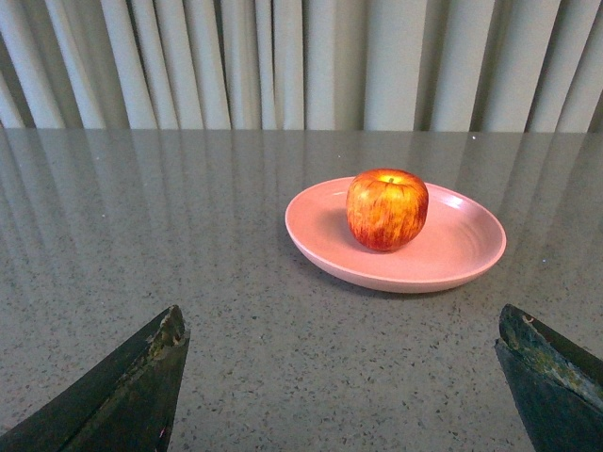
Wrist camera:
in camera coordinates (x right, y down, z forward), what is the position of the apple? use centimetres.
(6.8, -1.7, 29.5)
